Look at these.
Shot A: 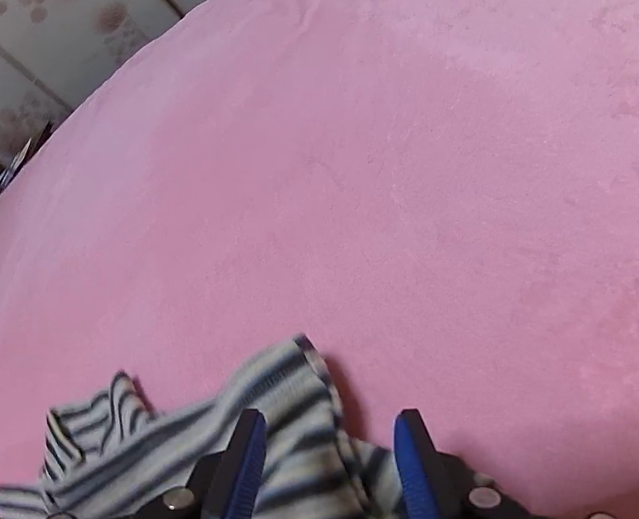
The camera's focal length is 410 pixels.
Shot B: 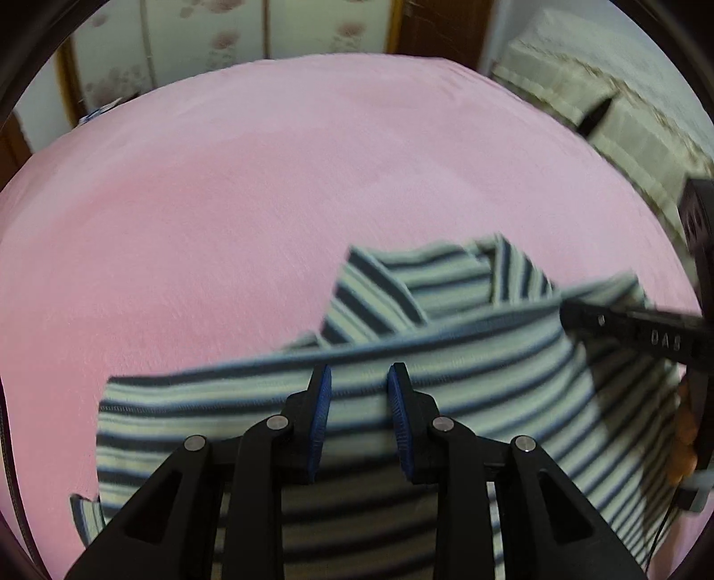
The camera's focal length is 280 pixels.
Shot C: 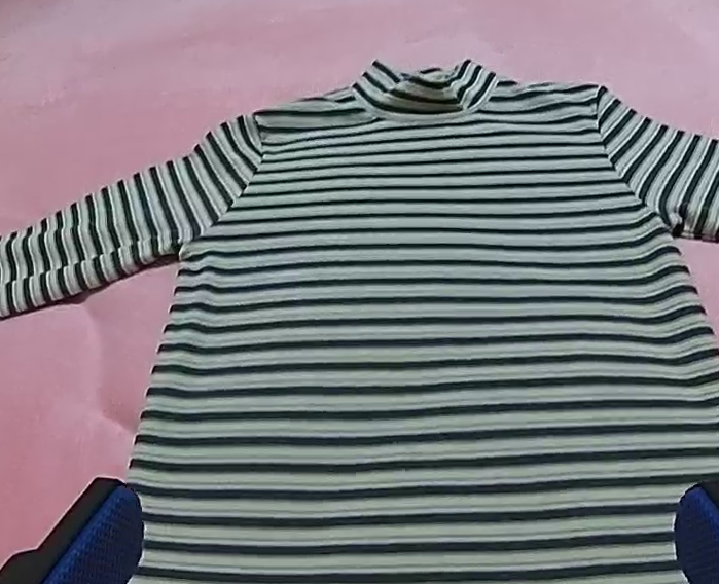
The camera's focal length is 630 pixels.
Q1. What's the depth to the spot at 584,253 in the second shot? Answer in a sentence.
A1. The spot at 584,253 in the second shot appears at a camera distance of 16 centimetres.

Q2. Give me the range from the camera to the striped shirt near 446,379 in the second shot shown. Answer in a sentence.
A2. The striped shirt near 446,379 in the second shot shown has a depth from the camera of 11 centimetres.

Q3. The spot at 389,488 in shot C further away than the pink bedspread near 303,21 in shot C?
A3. No.

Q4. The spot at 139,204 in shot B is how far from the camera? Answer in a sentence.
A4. From the look of it, the spot at 139,204 in shot B is 15 centimetres from the camera.

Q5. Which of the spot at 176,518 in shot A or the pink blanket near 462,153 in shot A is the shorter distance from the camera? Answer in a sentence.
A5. Depth-wise, of the spot at 176,518 in shot A and the pink blanket near 462,153 in shot A, the nearer is the spot at 176,518 in shot A.

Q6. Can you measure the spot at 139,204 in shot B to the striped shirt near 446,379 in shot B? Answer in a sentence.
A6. The distance of the spot at 139,204 in shot B from the striped shirt near 446,379 in shot B is about 24 centimetres.

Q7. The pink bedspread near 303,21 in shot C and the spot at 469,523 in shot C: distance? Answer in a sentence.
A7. The estimated distance from the spot at 469,523 in shot C to the pink bedspread near 303,21 in shot C is 76 centimetres.

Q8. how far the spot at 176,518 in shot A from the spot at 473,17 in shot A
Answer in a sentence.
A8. The spot at 473,17 in shot A lies at a distance from the spot at 176,518 in shot A of about 39 centimetres.

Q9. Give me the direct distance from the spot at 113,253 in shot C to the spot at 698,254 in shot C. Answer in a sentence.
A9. The spot at 113,253 in shot C and the spot at 698,254 in shot C are 53 centimetres apart.

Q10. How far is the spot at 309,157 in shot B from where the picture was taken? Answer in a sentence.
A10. The depth of the spot at 309,157 in shot B is 19 centimetres.

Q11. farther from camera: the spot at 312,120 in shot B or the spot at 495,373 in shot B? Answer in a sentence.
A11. Looking at the spot at 312,120 in shot B and the spot at 495,373 in shot B, the one further back is the spot at 312,120 in shot B.

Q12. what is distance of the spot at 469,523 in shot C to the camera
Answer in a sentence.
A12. The image puts the spot at 469,523 in shot C at a depth of 37 centimetres.

